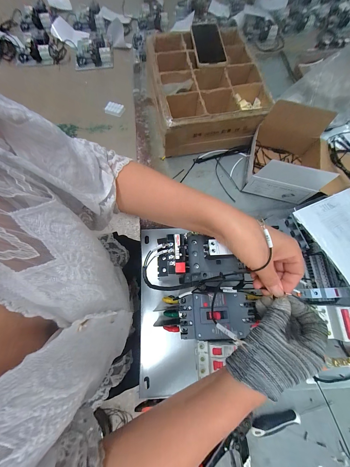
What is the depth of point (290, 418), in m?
0.32
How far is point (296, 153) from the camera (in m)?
0.37
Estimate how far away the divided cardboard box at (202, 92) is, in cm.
50.2
